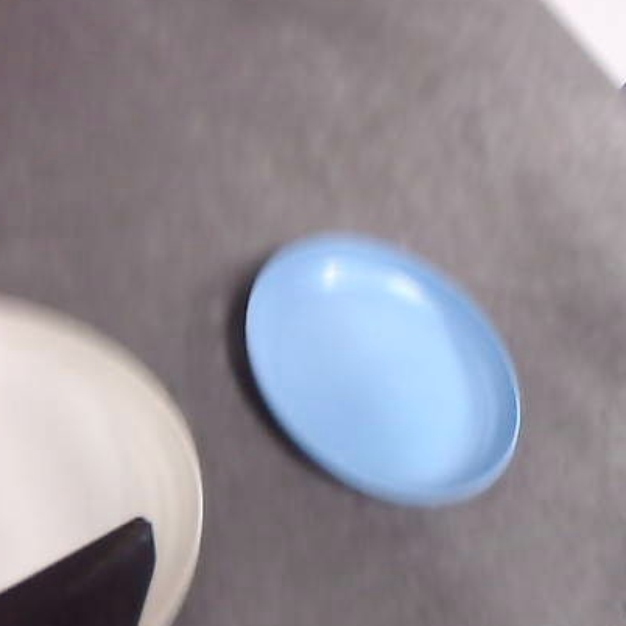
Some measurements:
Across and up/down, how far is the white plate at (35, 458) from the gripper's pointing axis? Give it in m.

0.182m to the left and 0.088m down.

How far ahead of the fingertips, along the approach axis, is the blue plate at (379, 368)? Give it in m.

Around 0.343m.

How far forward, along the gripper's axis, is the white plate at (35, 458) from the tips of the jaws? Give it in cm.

Around 19.4cm.

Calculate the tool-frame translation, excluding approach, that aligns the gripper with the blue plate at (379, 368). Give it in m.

0.028m to the left and 0.100m down.

